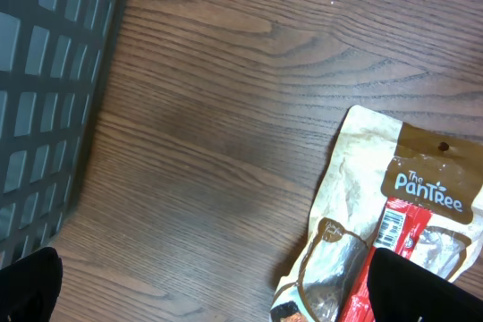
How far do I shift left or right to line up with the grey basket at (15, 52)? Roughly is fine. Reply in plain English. Centering the tool tip on the grey basket calls for a sideways translation of 4 in left.
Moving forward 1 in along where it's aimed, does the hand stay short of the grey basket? yes
